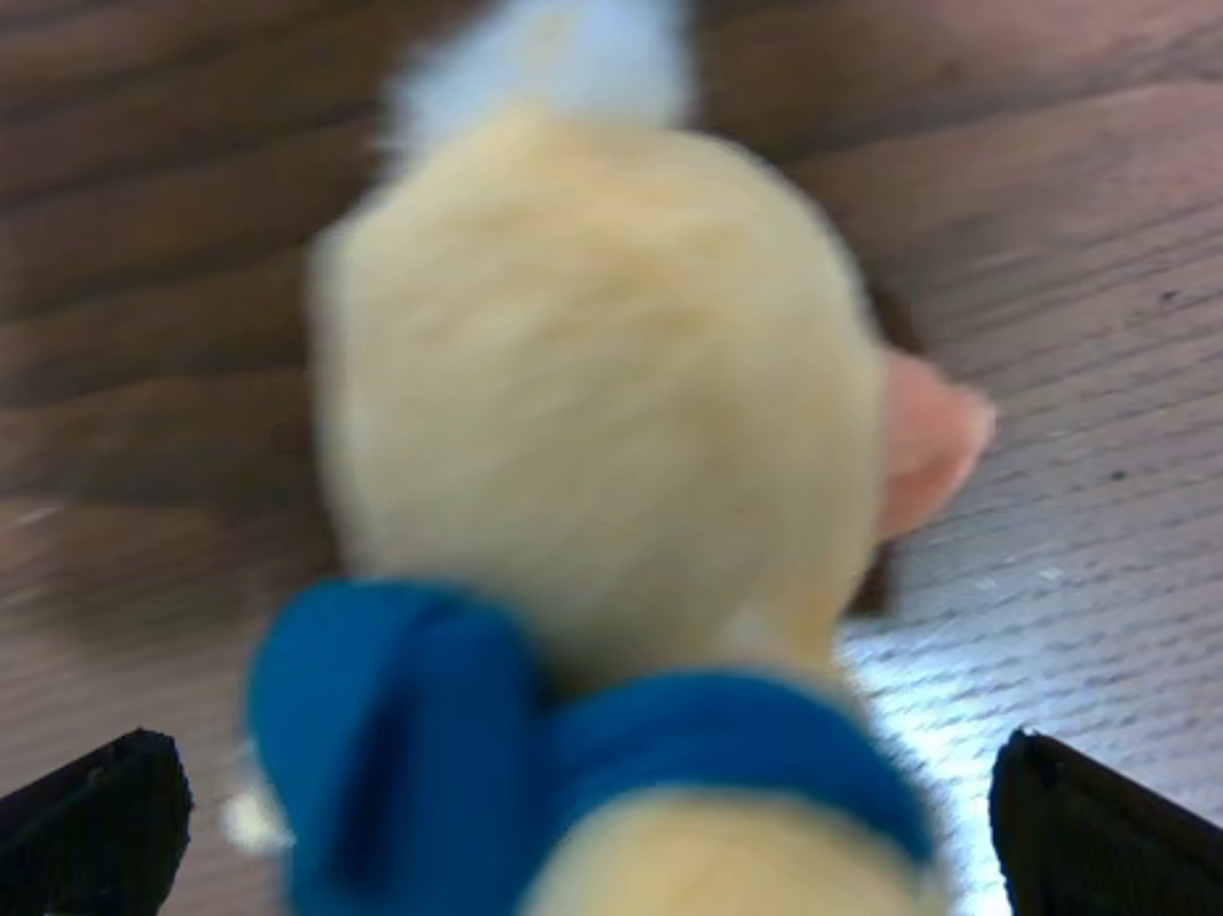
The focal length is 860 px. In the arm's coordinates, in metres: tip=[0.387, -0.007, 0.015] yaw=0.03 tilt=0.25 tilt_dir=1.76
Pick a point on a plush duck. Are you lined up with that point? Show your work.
Plush duck: at (575, 766)
Spot straight below the gripper: (578, 683)
Error right in the picture ≈ 0.002 m
Error up in the picture ≈ 0.024 m, ignoring height (the point only appears below the landing spot because of the viewpoint)
Picture right, in the arm's axes = (cos(yaw), sin(yaw)) = (cos(0.03), sin(0.03)) = (1.000, 0.030)
Picture up, in the arm's axes = (-sin(yaw), cos(yaw)) = (-0.030, 1.000)
Move = error right * picture right + error up * picture up = 0.002 * (1.000, 0.030) + 0.024 * (-0.030, 1.000) = (0.001, 0.024) m
Goal = tip + move = (0.387, -0.007) + (0.001, 0.024) = (0.388, 0.017) m
Length of the move = sqrt(0.001^2 + 0.024^2) = 0.024 m
Lined up (within 0.02 m)? 0.024 >= 0.02, so no
